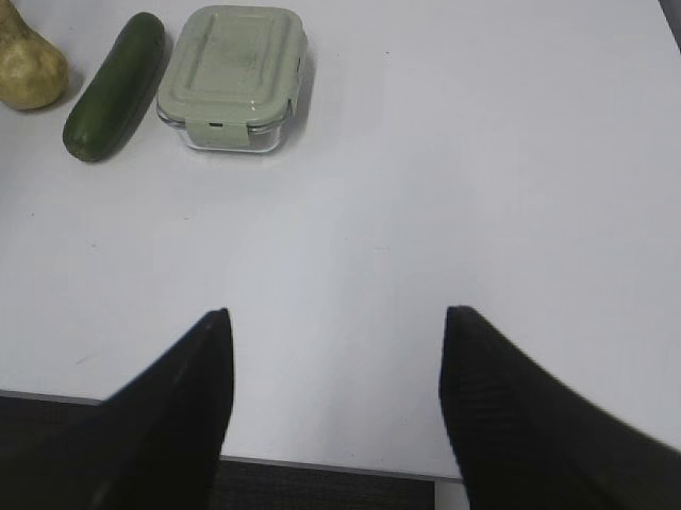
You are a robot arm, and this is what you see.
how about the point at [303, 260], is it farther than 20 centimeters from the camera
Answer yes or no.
yes

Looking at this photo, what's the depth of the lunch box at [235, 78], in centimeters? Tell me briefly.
Maybe 39.5 centimeters.

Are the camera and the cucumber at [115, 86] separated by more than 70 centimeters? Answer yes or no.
no

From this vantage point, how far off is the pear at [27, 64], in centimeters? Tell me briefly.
Estimated at 42.9 centimeters.

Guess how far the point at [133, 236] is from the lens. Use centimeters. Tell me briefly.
Roughly 38.6 centimeters from the viewpoint.

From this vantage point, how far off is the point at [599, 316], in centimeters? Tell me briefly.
Close to 35.1 centimeters.

